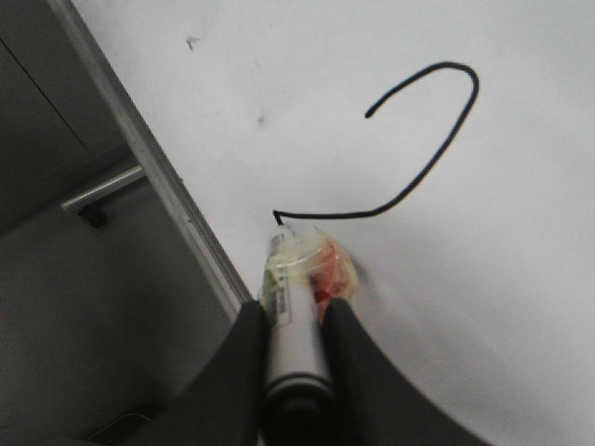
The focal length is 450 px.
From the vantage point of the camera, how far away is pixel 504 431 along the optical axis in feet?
0.487

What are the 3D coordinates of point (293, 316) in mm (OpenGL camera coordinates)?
(-2, -24, -106)

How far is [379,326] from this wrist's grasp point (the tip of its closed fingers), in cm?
6.6

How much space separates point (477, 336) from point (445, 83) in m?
0.085

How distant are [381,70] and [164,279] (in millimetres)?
1087

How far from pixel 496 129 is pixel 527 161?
0.013 meters

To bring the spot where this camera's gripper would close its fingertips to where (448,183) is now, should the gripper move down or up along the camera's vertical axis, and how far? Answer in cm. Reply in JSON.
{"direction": "up", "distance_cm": 4.2}

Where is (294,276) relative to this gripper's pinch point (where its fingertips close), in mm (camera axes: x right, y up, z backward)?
(-3, 14, -14)

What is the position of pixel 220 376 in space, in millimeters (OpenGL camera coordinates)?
(-14, -28, -79)

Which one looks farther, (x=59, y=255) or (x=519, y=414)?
(x=59, y=255)

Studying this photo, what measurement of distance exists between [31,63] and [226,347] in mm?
945

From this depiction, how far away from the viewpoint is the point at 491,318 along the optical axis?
14.8 cm

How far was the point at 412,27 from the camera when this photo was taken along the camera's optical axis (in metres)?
0.158

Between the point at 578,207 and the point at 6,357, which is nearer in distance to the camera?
the point at 578,207

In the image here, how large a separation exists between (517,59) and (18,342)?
1.276 m

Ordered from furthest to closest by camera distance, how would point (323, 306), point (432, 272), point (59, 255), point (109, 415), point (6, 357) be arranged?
point (59, 255) → point (6, 357) → point (109, 415) → point (432, 272) → point (323, 306)

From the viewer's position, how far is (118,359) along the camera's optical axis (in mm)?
1076

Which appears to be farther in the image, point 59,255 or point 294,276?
point 59,255

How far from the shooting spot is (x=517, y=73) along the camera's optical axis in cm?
13.8

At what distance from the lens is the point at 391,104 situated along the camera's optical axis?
165mm

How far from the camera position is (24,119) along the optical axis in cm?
100.4

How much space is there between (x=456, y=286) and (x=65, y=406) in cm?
112.8

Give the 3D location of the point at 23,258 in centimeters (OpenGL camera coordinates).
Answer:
(-72.7, -11.9, -120.3)

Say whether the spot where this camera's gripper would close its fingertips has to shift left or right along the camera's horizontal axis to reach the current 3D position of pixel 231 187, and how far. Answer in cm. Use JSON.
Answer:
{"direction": "left", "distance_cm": 3.4}

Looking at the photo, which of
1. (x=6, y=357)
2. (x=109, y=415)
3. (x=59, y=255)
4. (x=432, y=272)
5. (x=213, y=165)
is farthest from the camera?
(x=59, y=255)

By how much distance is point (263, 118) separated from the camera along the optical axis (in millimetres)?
204

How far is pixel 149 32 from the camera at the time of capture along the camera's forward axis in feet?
0.833
